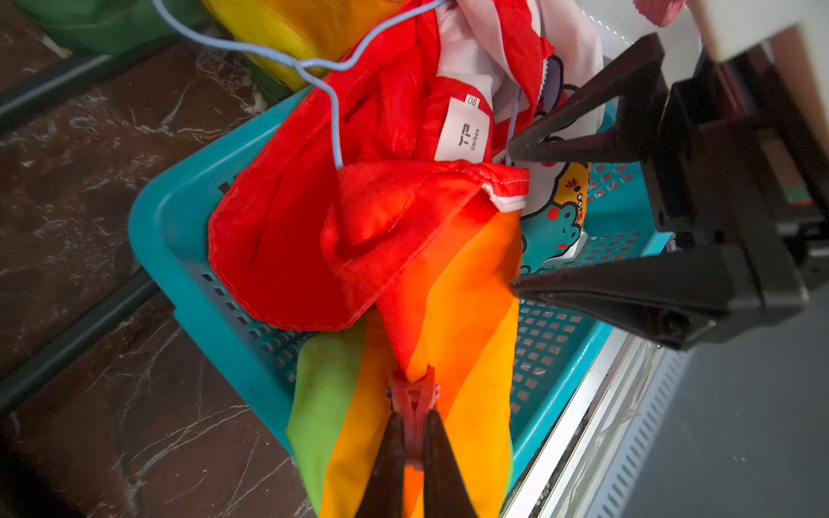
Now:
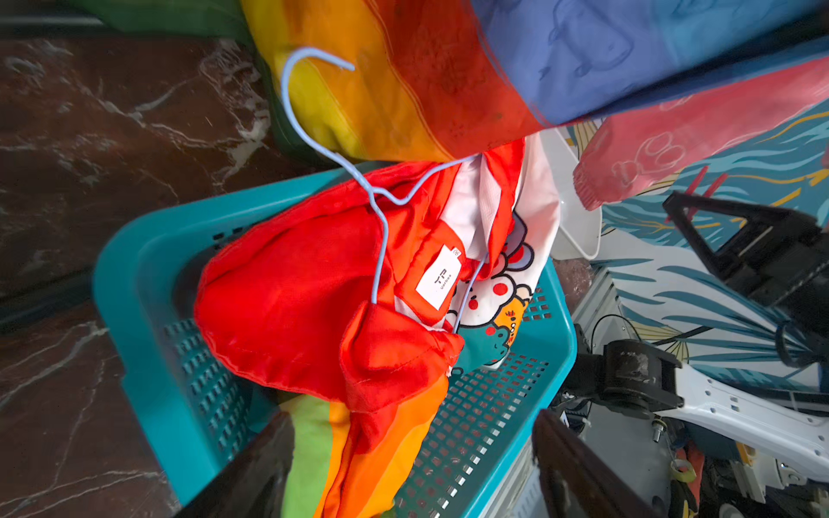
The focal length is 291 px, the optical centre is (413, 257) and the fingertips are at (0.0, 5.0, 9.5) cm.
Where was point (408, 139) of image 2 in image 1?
[348, 11]
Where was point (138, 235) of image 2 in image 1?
[152, 198]
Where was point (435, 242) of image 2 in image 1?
[441, 100]
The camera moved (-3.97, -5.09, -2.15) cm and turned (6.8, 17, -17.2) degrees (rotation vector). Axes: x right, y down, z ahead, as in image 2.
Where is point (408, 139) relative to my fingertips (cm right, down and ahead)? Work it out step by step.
Match in image 1: (348, 11)
Lens distortion: small
Corrected for the turn = (348, 11) rotated by (-6.8, -17, 17.2) degrees = (334, 30)
Parallax in y = 30 - 139 = -109 px
Pixels from centre = 30 - 257 = -227 px
Depth = (focal length * move down - pixels from centre * move ahead) / parallax = (291 * (-5.09) - (-227) * (-2.15)) / (-109) = (-1481.19 - 488.05) / (-109) = -1969.24 / (-109) = 18.1 cm
Right of the camera: about -0.3 cm
Down from the camera: about -6.9 cm
From the fingertips = (right, down, depth) - fingertips = (-0.3, -6.9, 18.1) - (0.0, 5.0, 9.5) = (-0.3, -11.9, 8.6) cm
Is that point where the fingertips would close? no
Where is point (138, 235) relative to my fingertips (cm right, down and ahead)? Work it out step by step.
Match in image 1: (152, 198)
Lens distortion: small
Corrected for the turn = (152, 198) rotated by (-6.8, -17, 17.2) degrees = (-7, 101)
Parallax in x = -7 - 138 = -145 px
Pixels from centre = -7 - 413 = -420 px
Depth = (focal length * move right - pixels from centre * move ahead) / parallax = (291 * (-3.97) - (-420) * (-2.15)) / (-145) = (-1155.27 - 903) / (-145) = -2058.27 / (-145) = 14.2 cm
Right of the camera = (x - centre x) * depth / focal length = (138 - 413) * 14.2 / 291 = -13.4 cm
Down from the camera = (y - centre y) * depth / focal length = (235 - 257) * 14.2 / 291 = -1.1 cm
From the fingertips = (right, down, depth) - fingertips = (-13.4, -1.1, 14.2) - (0.0, 5.0, 9.5) = (-13.4, -6.1, 4.7) cm
Is that point where the fingertips would close? no
